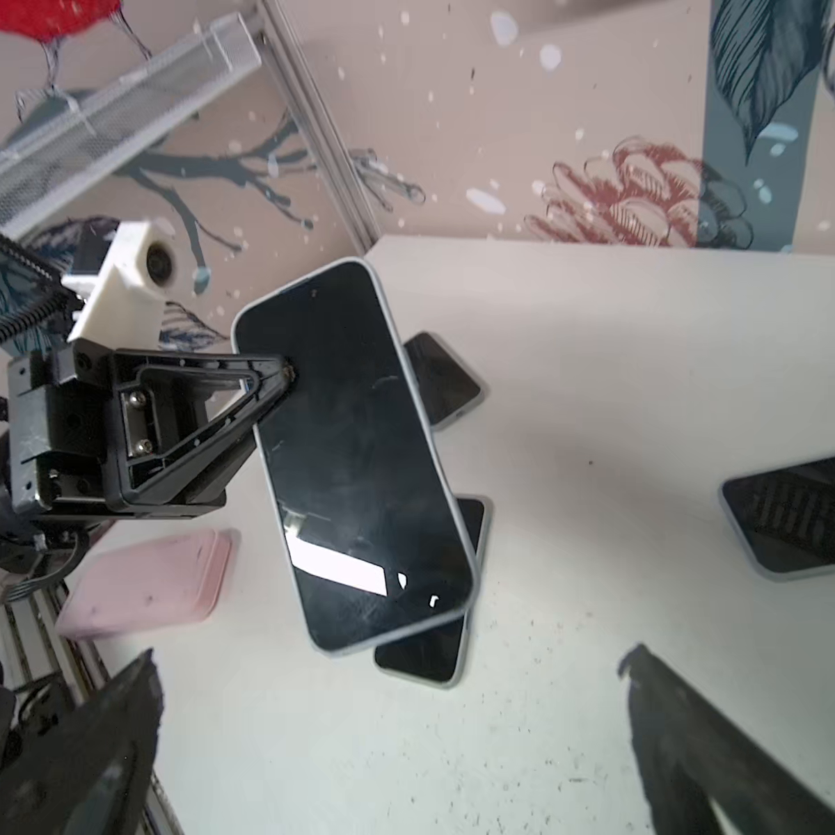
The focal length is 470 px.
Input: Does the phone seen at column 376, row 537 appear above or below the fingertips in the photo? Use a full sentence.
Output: In the photo, the phone seen at column 376, row 537 is above the fingertips.
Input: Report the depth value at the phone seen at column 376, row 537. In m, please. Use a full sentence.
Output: The phone seen at column 376, row 537 appears at a camera distance of 0.188 m.
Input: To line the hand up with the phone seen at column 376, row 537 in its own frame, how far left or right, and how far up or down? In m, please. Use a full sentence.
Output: Aligning the claw with the phone seen at column 376, row 537 in the gripper's frame takes 0.008 m left and 0.038 m down.
